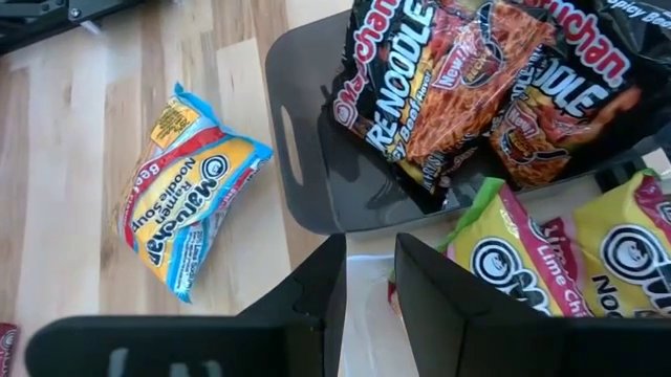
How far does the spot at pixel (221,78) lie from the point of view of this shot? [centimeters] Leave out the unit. 32.9
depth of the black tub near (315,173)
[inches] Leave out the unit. 11.0
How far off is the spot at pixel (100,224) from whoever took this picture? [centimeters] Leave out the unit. 31.0
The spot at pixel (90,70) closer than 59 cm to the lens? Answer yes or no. Yes
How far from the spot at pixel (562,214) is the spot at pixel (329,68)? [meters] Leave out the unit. 0.197
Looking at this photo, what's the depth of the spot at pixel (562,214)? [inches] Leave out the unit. 9.0
